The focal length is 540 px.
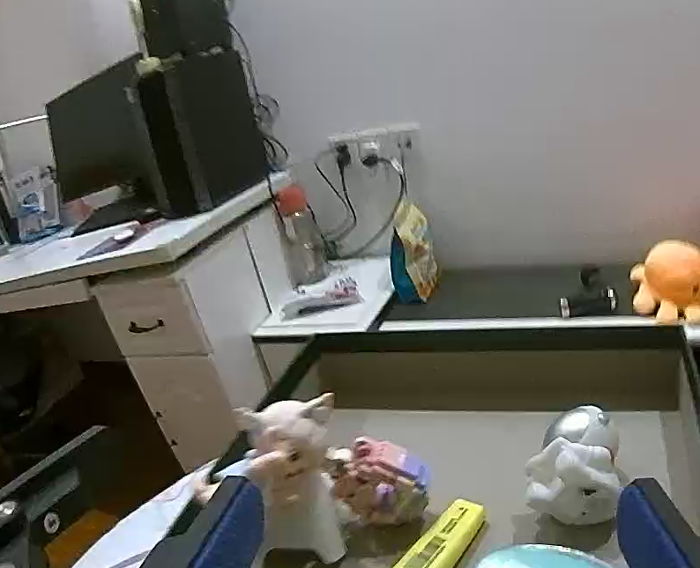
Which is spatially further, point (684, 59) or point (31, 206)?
point (31, 206)

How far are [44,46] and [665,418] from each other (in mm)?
2144

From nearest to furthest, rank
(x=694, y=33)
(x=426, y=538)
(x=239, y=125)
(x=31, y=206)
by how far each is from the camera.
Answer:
(x=426, y=538)
(x=694, y=33)
(x=239, y=125)
(x=31, y=206)

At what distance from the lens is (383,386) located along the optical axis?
40.6 centimetres

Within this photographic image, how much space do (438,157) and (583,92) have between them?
0.385 metres

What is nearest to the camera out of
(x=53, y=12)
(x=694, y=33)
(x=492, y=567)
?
(x=492, y=567)

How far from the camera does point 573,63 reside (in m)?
1.079

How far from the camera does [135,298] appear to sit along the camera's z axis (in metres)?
1.133

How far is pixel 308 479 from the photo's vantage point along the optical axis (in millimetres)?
267

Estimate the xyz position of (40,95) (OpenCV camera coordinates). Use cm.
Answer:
(-119.6, -73.6, 174.8)

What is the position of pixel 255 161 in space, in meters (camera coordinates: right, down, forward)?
(-0.248, -0.315, 1.366)

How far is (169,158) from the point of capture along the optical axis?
1200 mm

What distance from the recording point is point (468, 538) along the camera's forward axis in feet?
0.856

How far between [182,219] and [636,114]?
1.061 metres

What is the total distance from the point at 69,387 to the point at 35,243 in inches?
28.55

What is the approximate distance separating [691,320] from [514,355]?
2.468ft

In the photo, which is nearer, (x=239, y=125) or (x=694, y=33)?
(x=694, y=33)

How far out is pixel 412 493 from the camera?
27.2cm

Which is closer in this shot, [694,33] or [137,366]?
[694,33]

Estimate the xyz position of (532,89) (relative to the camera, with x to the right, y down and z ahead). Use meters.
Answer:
(0.401, -0.456, 1.142)

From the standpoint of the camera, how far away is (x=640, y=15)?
3.177ft

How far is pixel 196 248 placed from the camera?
1138 mm

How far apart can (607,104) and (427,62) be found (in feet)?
1.407
